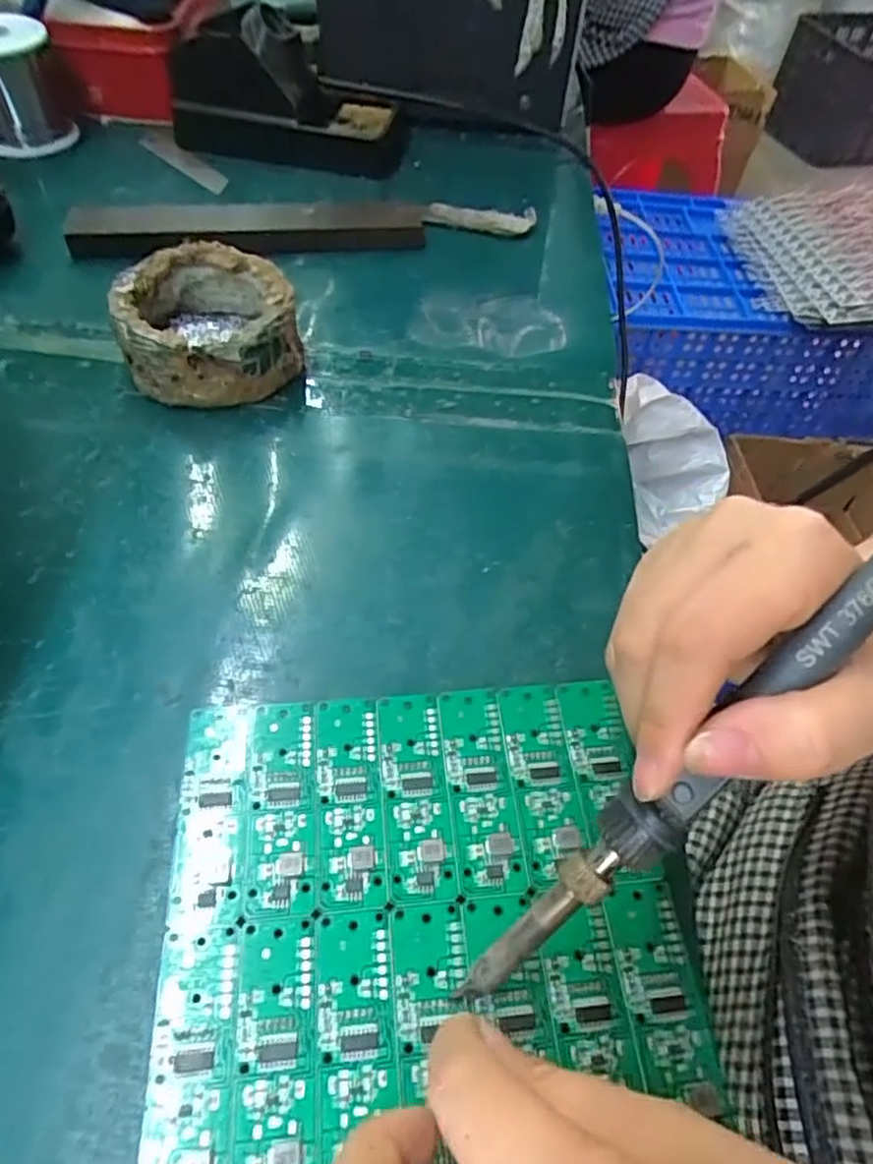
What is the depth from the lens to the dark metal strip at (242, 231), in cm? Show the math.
Opposite edges: (63, 233), (424, 225)
Real size parallel to the image plane ~ 22.2 cm
Size in the image = sqrt((424 - 63)**2 + (233 - 225)**2) = 361 px
Focal length ~ 680 px
Depth = focal length * real size / size in the image = 680 * 22.2 / 361 = 41.8 cm
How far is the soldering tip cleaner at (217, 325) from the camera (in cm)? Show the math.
Opposite edges: (110, 321), (297, 321)
Real size parallel to the image plane ~ 9.3 cm
Size in the image = 297 - 110 = 187 px
Depth = focal length * real size / size in the image = 680 * 9.3 / 187 = 33.8 cm
